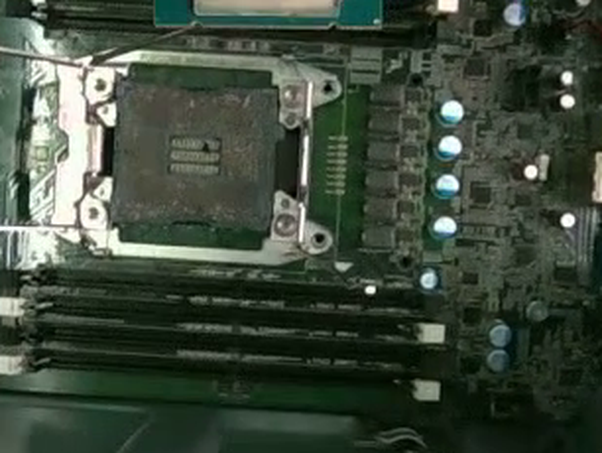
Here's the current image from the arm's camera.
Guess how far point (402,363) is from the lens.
Around 11.2 inches.
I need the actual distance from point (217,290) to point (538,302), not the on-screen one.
4.7 inches or so.
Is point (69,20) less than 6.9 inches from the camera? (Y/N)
N
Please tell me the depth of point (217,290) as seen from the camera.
Close to 11.4 inches.
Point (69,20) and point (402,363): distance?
Estimated: 6.9 inches.
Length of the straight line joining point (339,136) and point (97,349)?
Roughly 4.7 inches in a straight line.
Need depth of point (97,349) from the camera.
That's 11.5 inches.
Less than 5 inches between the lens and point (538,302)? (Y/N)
N
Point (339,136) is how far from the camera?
11.4 inches from the camera.
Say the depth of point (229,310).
Maybe 11.4 inches.
